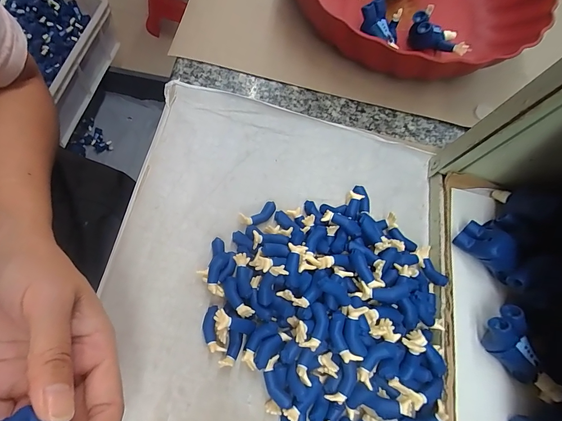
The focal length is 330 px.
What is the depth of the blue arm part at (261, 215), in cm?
24.3
